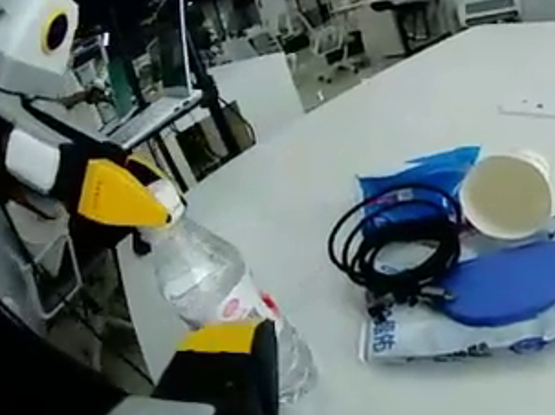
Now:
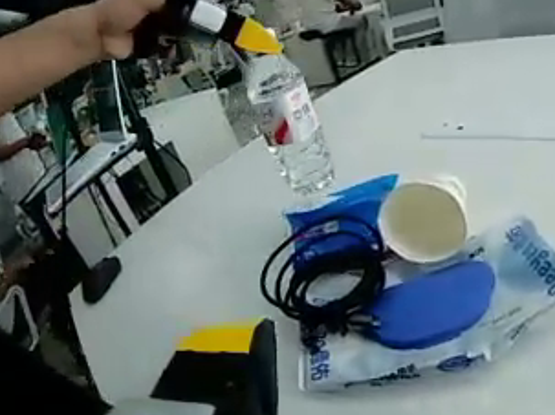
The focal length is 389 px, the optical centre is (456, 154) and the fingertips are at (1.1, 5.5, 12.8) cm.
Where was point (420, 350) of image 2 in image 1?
[493, 328]
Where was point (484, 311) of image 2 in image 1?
out of view
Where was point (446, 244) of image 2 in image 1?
[528, 220]
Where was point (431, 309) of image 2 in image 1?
[506, 287]
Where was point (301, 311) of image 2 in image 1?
[368, 278]
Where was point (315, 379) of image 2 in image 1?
[377, 350]
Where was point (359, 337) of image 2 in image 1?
[429, 309]
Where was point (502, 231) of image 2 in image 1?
out of view
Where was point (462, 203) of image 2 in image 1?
[548, 180]
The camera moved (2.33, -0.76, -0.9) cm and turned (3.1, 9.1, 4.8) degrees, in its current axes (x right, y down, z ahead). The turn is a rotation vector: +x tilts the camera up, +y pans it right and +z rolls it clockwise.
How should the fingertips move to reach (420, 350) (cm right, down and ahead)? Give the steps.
Same point in image 1: (493, 328)
Lens distortion: too large to triangulate
Depth by eye ~ 26.3 cm
Right of the camera ~ -2.7 cm
Down from the camera ~ 14.7 cm
From the fingertips = (right, down, depth) - fingertips = (-2.7, 14.7, 26.3) - (1.1, 5.5, 12.8) = (-3.8, 9.2, 13.5) cm
Between the fingers? no
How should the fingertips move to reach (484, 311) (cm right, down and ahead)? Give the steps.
Same point in image 1: out of view, so can't triangulate
Depth by eye ~ 27.8 cm
Right of the camera ~ 2.1 cm
Down from the camera ~ 12.0 cm
From the fingertips = (right, down, depth) - fingertips = (2.1, 12.0, 27.8) - (1.1, 5.5, 12.8) = (1.0, 6.5, 15.0) cm
Between the fingers? no
